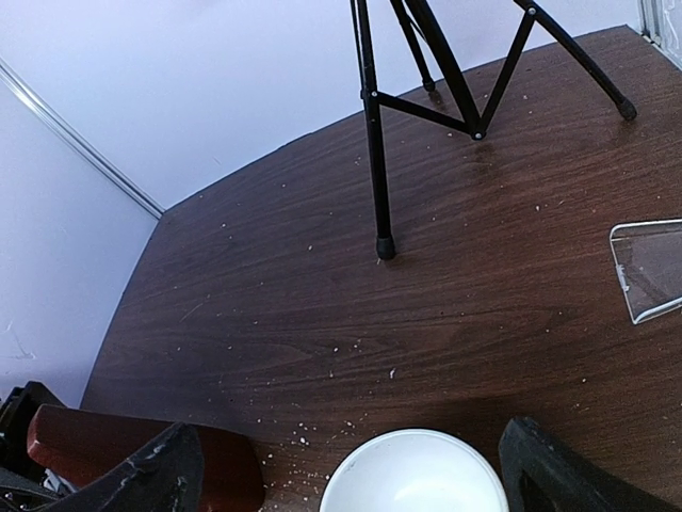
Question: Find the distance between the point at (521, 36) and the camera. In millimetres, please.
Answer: 259

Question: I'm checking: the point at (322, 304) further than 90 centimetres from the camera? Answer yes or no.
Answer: no

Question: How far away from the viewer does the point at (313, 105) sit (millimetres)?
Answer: 607

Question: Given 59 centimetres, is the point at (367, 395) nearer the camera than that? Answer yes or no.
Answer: yes

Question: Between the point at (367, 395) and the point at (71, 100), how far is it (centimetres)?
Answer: 91.5

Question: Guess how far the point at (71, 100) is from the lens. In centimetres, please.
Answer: 64.9

